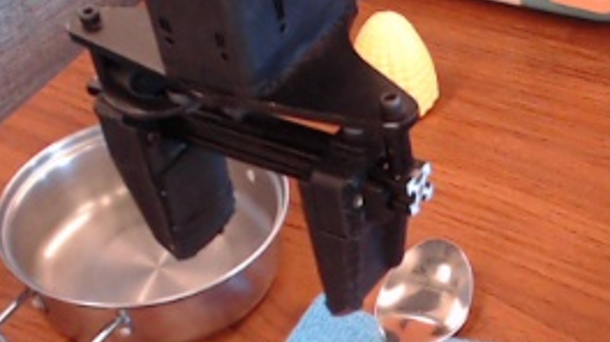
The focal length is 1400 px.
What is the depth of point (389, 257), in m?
0.376
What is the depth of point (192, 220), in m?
0.393
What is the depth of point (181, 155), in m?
0.384
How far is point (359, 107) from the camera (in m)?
0.326
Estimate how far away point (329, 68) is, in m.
0.339
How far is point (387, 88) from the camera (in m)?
0.330
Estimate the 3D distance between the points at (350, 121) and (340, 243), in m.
0.034
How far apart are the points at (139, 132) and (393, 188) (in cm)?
7.5
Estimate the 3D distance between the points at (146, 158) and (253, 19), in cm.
6.3
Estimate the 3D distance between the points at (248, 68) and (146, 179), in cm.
6.1
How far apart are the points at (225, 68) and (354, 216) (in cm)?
4.6
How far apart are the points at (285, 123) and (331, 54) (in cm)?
2.3
